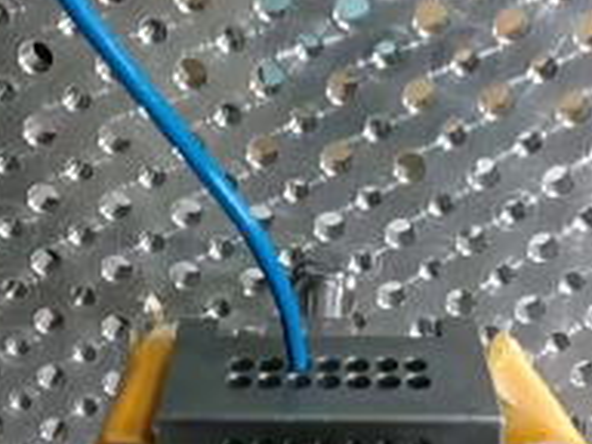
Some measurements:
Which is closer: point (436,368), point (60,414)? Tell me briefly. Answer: Point (436,368).
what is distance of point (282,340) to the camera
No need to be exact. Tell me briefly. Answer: 12 cm, roughly.
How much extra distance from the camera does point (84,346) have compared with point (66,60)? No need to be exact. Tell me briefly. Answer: The gap is 4 cm.
